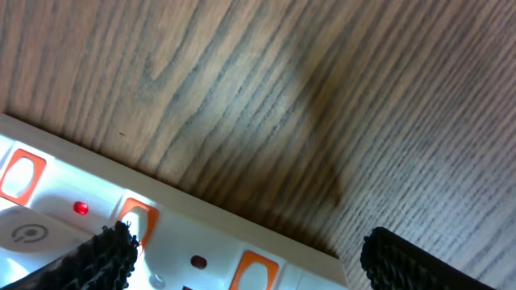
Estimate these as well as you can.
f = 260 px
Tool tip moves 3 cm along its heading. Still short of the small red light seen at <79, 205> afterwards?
nope
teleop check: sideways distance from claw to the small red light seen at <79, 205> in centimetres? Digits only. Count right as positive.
-7.4
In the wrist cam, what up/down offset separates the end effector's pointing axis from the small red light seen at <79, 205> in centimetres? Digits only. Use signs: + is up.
0.2
